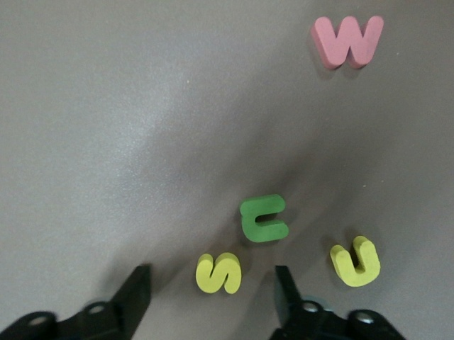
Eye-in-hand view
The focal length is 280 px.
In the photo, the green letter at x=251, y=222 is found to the right of the gripper.
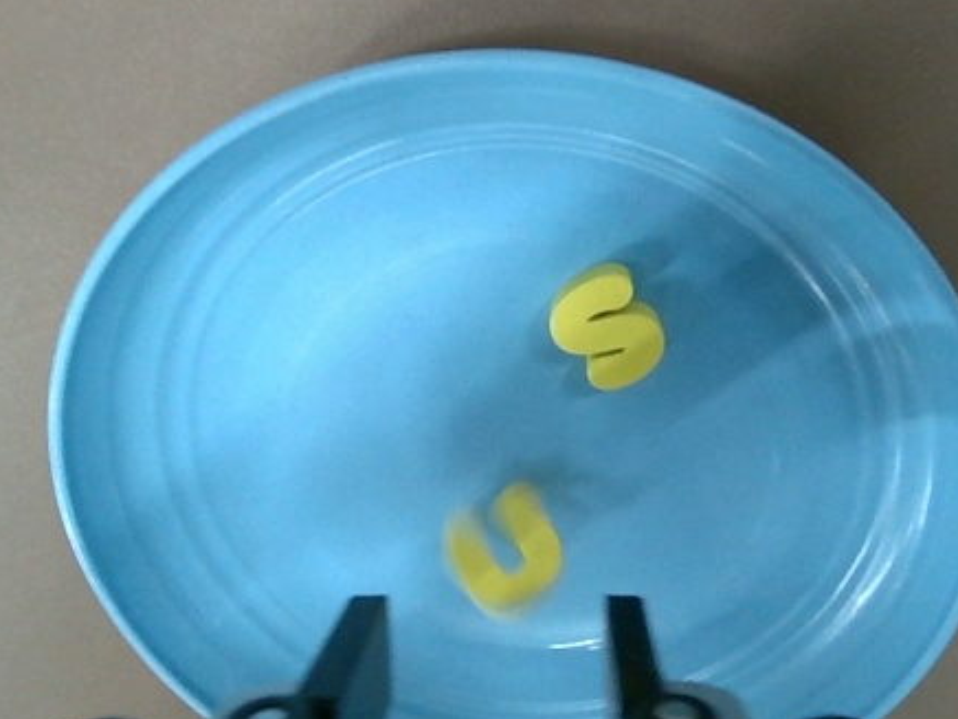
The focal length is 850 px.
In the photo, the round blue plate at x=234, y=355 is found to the left of the gripper.
